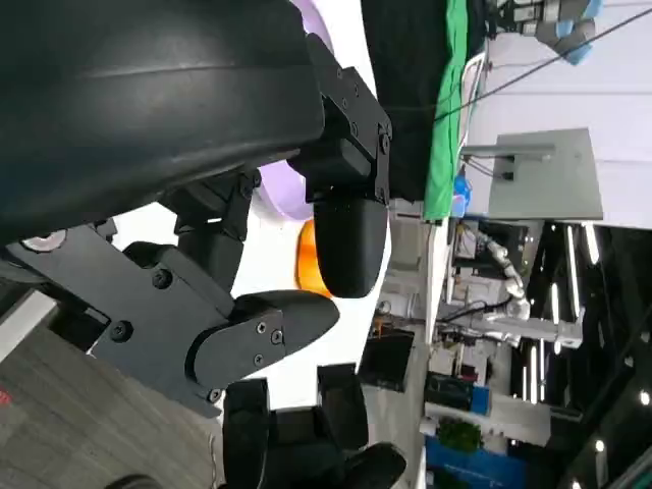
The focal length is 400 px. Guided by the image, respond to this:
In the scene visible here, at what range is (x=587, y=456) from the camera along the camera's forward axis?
4.48m

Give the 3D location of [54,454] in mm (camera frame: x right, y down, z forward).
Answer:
(-734, 556, 1051)

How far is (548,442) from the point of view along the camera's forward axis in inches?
197.46

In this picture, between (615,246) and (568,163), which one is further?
(615,246)

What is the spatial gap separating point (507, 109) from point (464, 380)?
169.47 inches

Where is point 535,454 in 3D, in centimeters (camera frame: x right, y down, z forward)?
(262.2, 269.9, 510.5)

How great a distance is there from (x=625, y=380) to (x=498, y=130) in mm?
3625

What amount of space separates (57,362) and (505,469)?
5.74 meters

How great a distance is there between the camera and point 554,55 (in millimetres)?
1902

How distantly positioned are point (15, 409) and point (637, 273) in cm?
504.2

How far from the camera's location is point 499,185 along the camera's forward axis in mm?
1508

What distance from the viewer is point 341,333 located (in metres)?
0.63

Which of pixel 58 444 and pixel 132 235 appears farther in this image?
pixel 58 444

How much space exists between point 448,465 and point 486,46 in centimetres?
554.0

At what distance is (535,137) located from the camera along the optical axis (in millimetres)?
1633

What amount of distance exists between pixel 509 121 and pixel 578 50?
97.0 centimetres

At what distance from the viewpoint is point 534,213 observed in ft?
4.49

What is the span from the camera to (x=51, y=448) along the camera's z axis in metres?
1.04

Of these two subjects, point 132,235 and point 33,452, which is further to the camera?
point 33,452

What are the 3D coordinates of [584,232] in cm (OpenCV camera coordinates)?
(309.6, -16.4, 487.5)

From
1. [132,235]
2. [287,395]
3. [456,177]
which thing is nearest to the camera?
[132,235]

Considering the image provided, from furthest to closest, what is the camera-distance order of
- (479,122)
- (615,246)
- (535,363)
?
(535,363) > (615,246) > (479,122)

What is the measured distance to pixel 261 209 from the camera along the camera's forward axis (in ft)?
1.20
